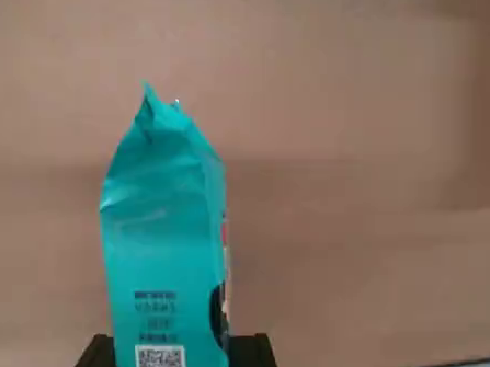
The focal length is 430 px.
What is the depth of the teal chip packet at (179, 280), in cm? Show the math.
Physical size ≈ 2.9 cm
Opposite edges: (108, 282), (225, 280)
Apparent size = √((225 − 108)² + (282 − 280)²) = 117 px
Depth = focal length × physical size / apparent size = 430 × 2.9 / 117 = 10.7 cm
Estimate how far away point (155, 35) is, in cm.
24.4
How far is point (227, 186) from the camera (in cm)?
27.3
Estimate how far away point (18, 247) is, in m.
0.265
